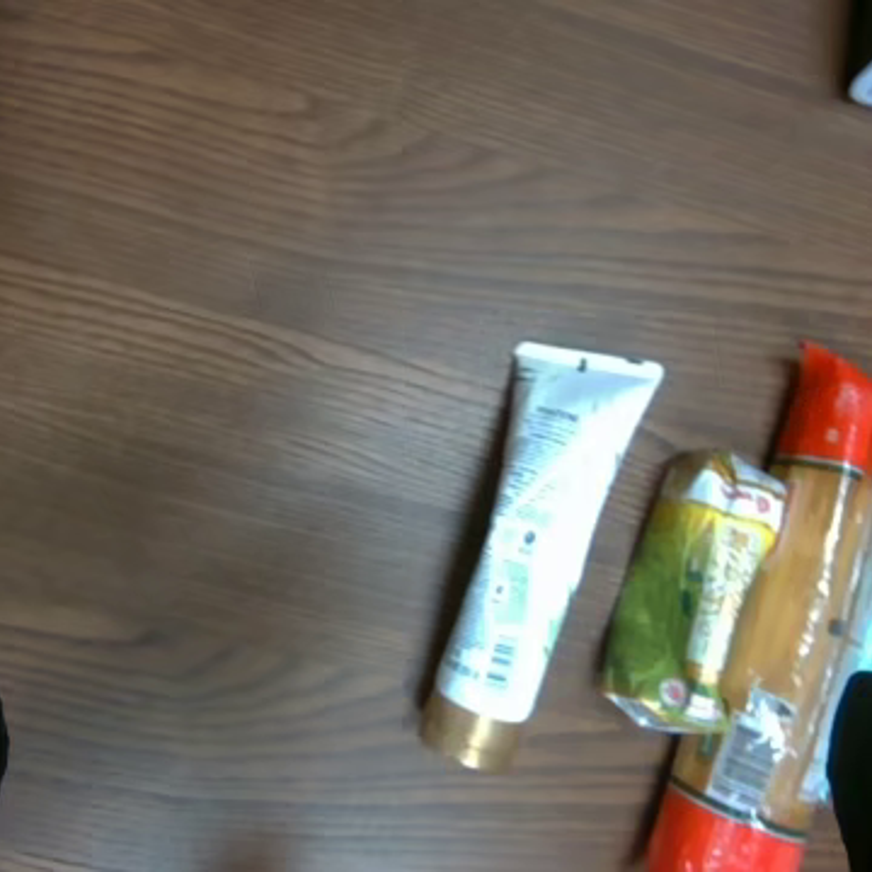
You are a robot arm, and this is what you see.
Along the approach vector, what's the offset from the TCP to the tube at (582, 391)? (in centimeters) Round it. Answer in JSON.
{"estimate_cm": 29}
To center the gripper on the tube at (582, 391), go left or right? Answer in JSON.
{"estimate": "right"}
